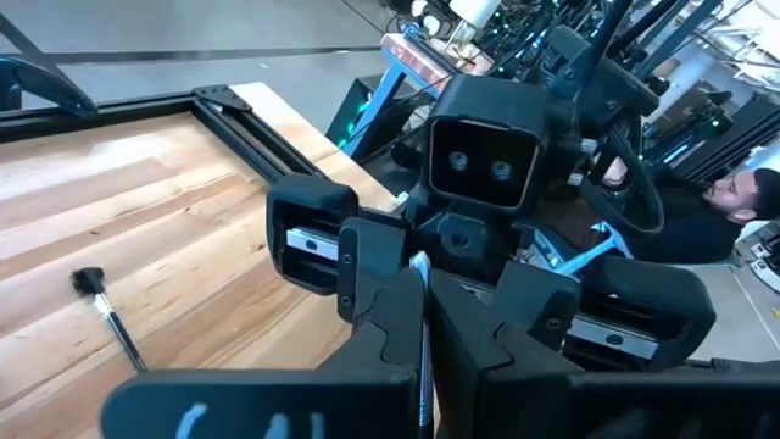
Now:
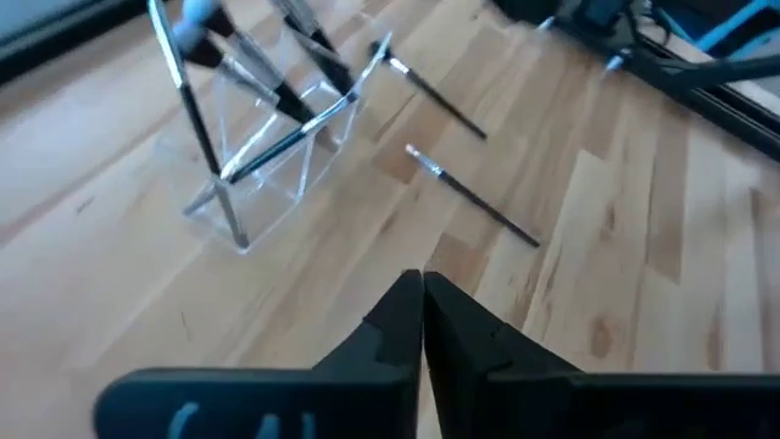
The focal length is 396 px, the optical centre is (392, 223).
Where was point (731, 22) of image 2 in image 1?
[592, 253]
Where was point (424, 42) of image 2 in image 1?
[169, 273]
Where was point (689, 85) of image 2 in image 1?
hidden
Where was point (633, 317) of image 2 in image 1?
out of view
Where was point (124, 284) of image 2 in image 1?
out of view
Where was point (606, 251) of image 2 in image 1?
out of view
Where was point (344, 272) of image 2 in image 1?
out of view
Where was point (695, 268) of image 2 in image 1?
out of view
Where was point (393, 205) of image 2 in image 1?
out of view
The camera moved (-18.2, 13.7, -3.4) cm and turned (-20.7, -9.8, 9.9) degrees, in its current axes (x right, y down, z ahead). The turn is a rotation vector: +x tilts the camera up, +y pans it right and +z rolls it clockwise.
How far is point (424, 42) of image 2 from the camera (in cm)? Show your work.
In image 1: (169, 273)
Lens distortion: small
Without the rotation = (169, 273) rotated by (20.7, 9.8, -9.9) degrees = (249, 160)
Shift in x = 249 - 424 = -175 px
Pixels from centre = 249 - 392 = -143 px
Depth = (focal length * move right - pixels from centre * move ahead) / shift = (396 * (-18.2) - (-143) * (-3.4)) / (-175) = (-7207.2 - 486.2) / (-175) = -7693.4 / (-175) = 44.0 cm
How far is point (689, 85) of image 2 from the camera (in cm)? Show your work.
In image 1: hidden, so can't triangulate
Depth ~ 52.1 cm
